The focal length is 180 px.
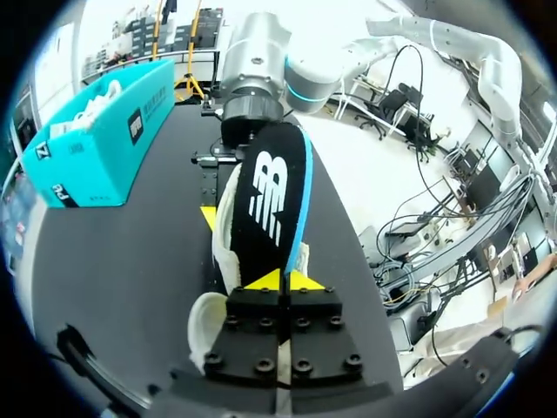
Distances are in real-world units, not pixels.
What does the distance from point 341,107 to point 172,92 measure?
2.85m

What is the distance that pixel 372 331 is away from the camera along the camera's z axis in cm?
20.7

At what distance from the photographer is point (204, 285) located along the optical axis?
201 mm

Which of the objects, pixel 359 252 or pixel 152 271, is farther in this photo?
pixel 359 252

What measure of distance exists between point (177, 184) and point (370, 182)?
1905 millimetres

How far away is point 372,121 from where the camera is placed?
2.68 m

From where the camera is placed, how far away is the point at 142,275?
178 millimetres

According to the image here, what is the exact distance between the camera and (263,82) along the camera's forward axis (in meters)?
0.20

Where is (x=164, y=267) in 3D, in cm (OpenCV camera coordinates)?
(-15.5, 8.3, 19.6)

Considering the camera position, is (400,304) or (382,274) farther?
(382,274)

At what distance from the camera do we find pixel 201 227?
0.812 ft

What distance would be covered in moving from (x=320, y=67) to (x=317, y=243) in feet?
0.94

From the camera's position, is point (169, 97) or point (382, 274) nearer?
point (169, 97)

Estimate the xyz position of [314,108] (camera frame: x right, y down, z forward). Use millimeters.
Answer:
(68, -205, 346)

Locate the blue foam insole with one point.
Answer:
[271,204]

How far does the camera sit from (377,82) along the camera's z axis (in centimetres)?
257.8

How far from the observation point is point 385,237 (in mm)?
890

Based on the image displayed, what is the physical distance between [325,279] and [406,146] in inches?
159.17
